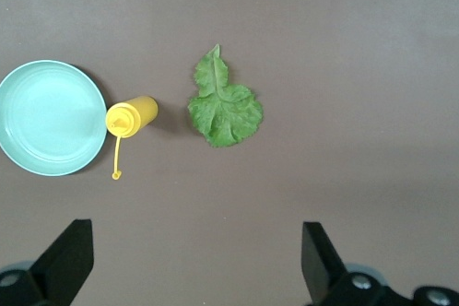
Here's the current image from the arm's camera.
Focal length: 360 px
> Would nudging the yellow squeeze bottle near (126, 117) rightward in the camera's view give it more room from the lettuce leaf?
No
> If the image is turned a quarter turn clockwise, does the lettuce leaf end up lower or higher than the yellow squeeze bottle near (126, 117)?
Lower
